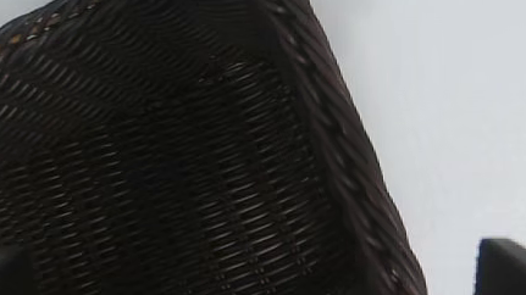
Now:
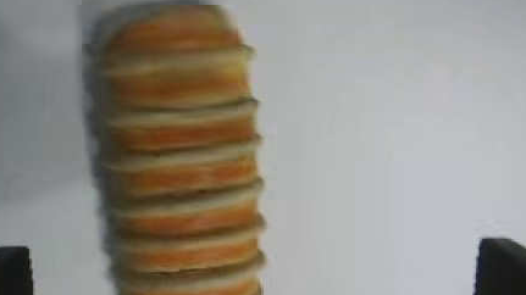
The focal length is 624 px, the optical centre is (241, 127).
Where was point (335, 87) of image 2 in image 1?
out of view
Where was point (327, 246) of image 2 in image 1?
out of view
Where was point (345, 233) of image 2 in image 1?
out of view
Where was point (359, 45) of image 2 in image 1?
out of view
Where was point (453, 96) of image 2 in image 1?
out of view
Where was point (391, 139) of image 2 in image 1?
out of view
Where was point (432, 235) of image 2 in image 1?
out of view
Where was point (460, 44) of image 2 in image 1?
out of view
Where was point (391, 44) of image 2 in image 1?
out of view
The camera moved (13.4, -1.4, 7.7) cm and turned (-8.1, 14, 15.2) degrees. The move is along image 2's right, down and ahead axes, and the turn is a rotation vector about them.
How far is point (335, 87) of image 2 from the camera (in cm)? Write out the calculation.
Match in image 1: out of view, so can't triangulate
Depth ~ 23.6 cm
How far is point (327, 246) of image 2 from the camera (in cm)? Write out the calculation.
Match in image 1: out of view, so can't triangulate
Depth ~ 24.4 cm
